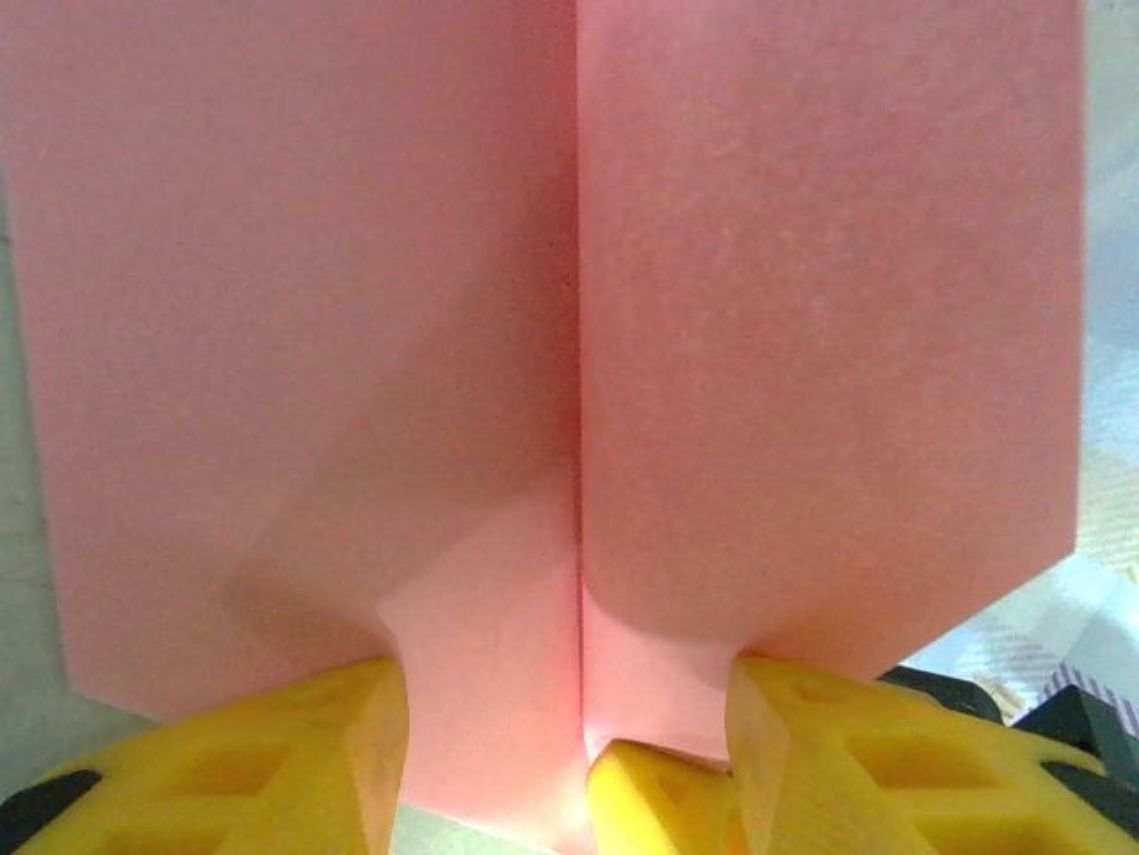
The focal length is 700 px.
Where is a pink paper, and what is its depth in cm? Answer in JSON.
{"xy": [832, 230], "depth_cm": 7.2}
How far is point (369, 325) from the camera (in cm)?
6.6
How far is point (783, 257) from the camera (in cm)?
7.3
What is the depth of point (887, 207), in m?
0.073
